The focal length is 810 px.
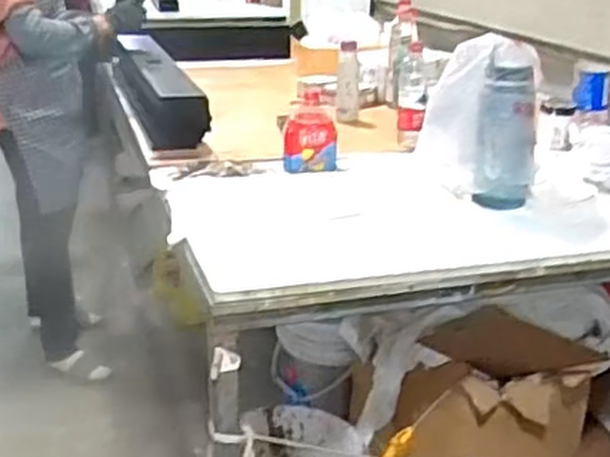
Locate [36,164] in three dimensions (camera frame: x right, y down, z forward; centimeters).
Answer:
(-80.1, -19.0, 241.7)

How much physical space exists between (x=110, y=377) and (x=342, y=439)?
1.030m

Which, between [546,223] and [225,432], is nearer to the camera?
[225,432]

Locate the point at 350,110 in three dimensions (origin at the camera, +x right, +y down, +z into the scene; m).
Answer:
(0.113, -0.293, 2.025)

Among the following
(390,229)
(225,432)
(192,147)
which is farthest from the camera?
(192,147)

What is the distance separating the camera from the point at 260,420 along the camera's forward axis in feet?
5.514

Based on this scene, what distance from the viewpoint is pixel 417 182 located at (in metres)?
1.547

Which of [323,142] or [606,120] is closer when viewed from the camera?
[323,142]

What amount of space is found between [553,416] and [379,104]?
91.9cm

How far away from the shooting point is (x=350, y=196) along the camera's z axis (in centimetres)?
148.9

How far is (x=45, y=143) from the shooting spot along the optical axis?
2.405m

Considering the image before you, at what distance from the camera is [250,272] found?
3.884 ft

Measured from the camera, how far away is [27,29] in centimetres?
223.7

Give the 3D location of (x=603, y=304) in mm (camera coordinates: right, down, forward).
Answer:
(598, 153, 1642)

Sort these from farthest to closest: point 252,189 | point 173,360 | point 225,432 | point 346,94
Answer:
1. point 173,360
2. point 346,94
3. point 252,189
4. point 225,432

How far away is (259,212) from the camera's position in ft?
4.682

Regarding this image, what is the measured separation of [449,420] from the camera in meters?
1.532

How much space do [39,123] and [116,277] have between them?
0.711m

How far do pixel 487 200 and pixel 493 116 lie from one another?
0.181 meters

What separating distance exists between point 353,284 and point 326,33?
159.8 centimetres

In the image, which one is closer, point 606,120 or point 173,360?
point 606,120

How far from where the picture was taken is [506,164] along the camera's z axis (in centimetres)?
142.7

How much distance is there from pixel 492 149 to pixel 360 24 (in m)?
1.303
